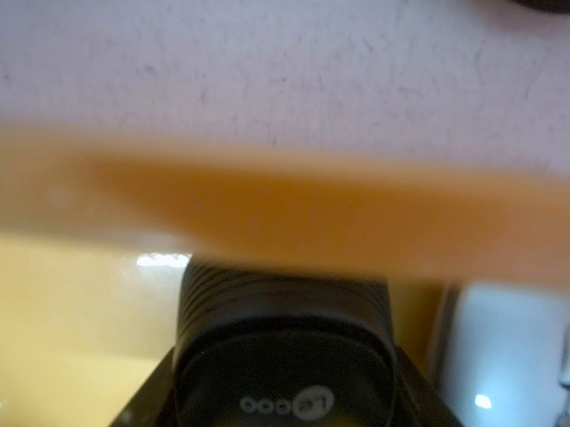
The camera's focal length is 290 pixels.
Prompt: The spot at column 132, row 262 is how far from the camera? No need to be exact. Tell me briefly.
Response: 10 cm.

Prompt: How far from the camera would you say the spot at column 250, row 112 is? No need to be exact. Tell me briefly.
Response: That's 8 cm.

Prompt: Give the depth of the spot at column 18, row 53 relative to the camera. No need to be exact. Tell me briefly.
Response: 8 cm from the camera.

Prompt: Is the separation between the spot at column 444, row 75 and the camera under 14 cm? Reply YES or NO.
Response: YES

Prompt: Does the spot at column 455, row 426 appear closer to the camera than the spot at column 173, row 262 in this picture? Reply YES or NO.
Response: YES

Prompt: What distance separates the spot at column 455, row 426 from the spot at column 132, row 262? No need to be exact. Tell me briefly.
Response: approx 9 cm

